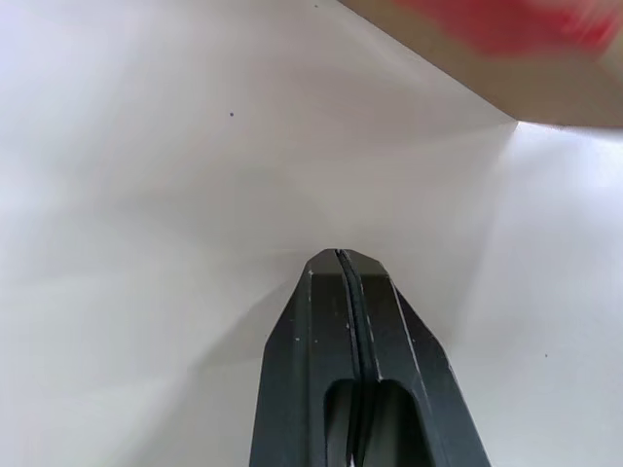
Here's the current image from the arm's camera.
<question>What's the depth of the surface at [494, 266] in this frame?</question>
<answer>10.4 cm</answer>
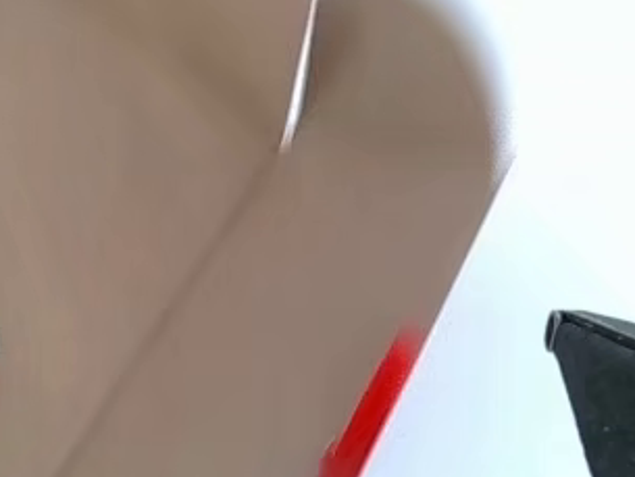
<question>What's the depth of the surface at [575, 357] in this frame?</question>
<answer>10.1 cm</answer>
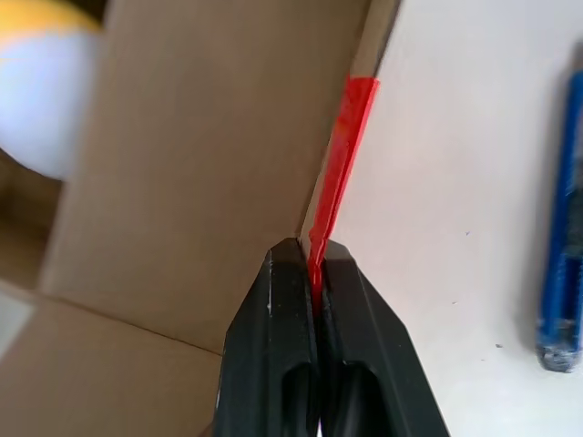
<question>What's the depth of the surface at [281, 257] in this frame?</question>
<answer>7.5 cm</answer>
